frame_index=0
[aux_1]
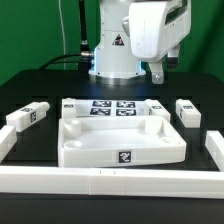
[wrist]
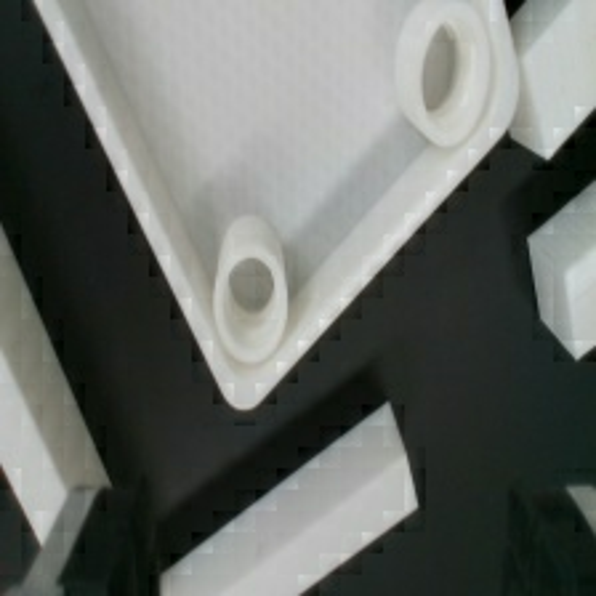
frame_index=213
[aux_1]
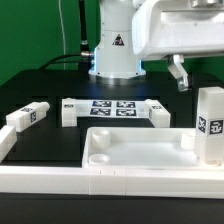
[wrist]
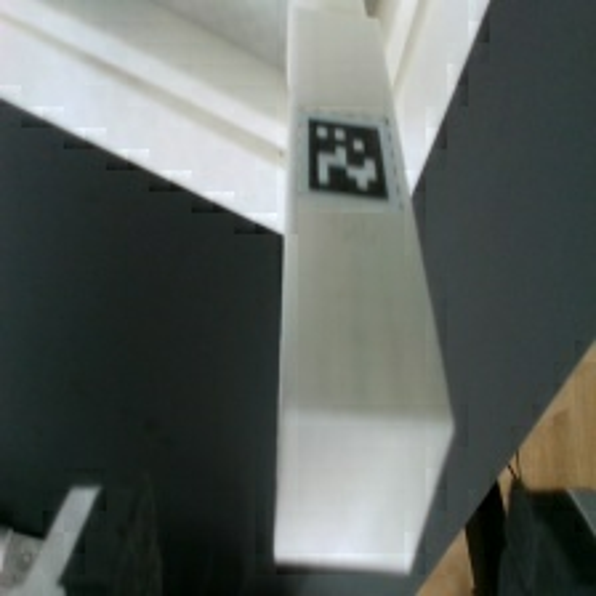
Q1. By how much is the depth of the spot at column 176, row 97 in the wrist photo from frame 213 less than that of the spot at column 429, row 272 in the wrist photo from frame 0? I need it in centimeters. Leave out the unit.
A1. 5.8

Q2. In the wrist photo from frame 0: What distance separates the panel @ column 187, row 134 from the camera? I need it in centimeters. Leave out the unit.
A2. 19.5

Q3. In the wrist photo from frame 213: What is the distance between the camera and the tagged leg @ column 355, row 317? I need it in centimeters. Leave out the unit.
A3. 8.5

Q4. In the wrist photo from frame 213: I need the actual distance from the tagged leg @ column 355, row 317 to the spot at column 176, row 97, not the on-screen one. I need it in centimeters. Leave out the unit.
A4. 11.3

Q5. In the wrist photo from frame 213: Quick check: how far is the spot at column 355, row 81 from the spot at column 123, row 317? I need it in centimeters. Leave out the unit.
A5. 18.3

